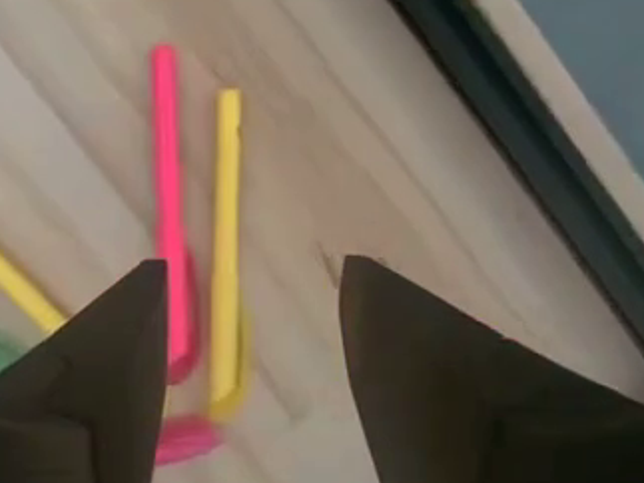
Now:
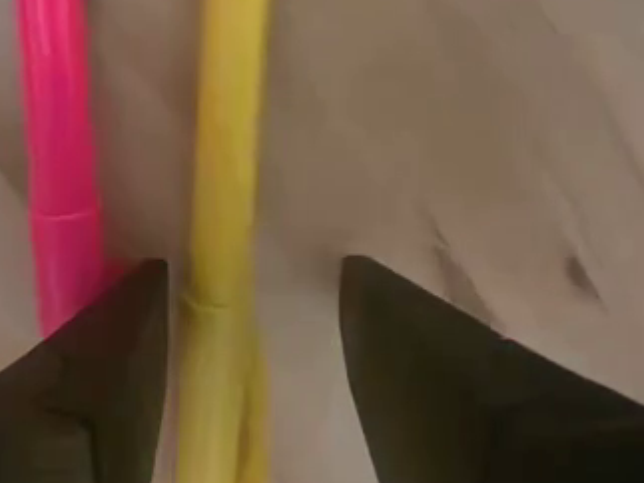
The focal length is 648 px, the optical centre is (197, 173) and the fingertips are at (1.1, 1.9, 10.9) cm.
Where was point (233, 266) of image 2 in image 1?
[232, 261]
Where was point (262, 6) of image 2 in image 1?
[239, 160]
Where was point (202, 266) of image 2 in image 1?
[219, 260]
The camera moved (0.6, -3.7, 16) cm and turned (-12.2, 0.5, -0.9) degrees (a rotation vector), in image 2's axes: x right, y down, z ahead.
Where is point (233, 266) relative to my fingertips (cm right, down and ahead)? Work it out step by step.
Match in image 1: (232, 261)
Lens distortion: small
Without the rotation = (232, 261) rotated by (12.2, -0.5, 0.9) degrees = (226, 123)
Parallax in y = 123 − 266 = -143 px
Pixels from centre = 123 − 173 = -50 px
Depth = (focal length × move down − pixels from centre × move ahead) / parallax = (648 × (-3.7) − (-50) × 16) / (-143) = (-2397.6 − (-800)) / (-143) = -1597.6 / (-143) = 11.2 cm
Right of the camera = (x − centre x) × depth / focal length = (233 − 197) × 11.2 / 648 = 0.6 cm
Down from the camera = (y − centre y) × depth / focal length = (266 − 173) × 11.2 / 648 = 1.6 cm
From the fingertips = (right, down, depth) − fingertips = (0.6, 1.6, 11.2) − (1.1, 1.9, 10.9) = (-0.5, -0.3, 0.3) cm
Would closing now pinch that exact spot? yes
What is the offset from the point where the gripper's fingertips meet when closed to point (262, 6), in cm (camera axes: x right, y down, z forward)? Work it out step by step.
Match in image 1: (239, 160)
Lens distortion: small
Without the rotation = (239, 160) rotated by (12.2, -0.5, 0.9) degrees = (236, 20)
Parallax in x = 236 − 262 = -26 px
Pixels from centre = 236 − 197 = 39 px
Depth = (focal length × move right − pixels from centre × move ahead) / parallax = (648 × 0.6 − 39 × 16) / (-26) = (388.8 − 624) / (-26) = -235.2 / (-26) = 9.0 cm
Right of the camera = (x − centre x) × depth / focal length = (262 − 197) × 9.0 / 648 = 0.9 cm
Down from the camera = (y − centre y) × depth / focal length = (6 − 173) × 9.0 / 648 = -2.3 cm
From the fingertips = (right, down, depth) − fingertips = (0.9, -2.3, 9.0) − (1.1, 1.9, 10.9) = (-0.2, -4.2, -1.9) cm
Would closing now pinch that exact spot? no
